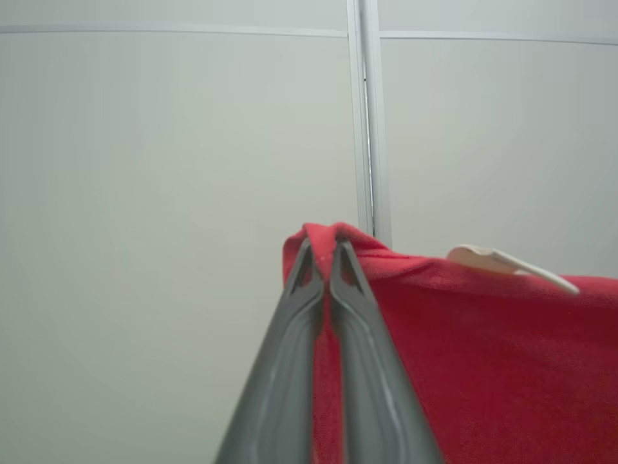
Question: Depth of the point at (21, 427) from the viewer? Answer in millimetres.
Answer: I'd estimate 617 millimetres.

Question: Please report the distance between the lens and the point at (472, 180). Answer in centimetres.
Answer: Estimated at 67.1 centimetres.

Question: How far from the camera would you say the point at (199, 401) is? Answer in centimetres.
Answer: It's roughly 63.3 centimetres from the lens.

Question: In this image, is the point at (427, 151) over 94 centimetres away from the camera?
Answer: No

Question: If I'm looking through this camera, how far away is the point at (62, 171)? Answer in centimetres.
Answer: 65.4 centimetres from the camera.

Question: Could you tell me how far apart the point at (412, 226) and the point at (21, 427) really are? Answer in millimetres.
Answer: Around 864 millimetres, point to point.

